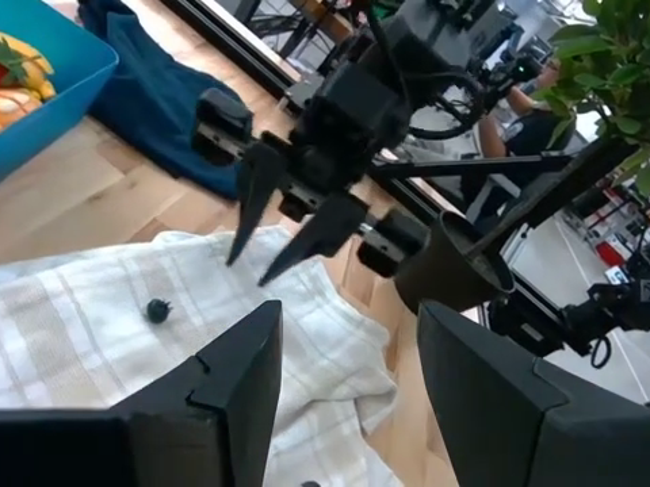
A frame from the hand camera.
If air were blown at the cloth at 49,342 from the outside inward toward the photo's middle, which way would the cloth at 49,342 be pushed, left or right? right
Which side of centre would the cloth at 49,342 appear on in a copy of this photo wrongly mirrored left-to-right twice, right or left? left
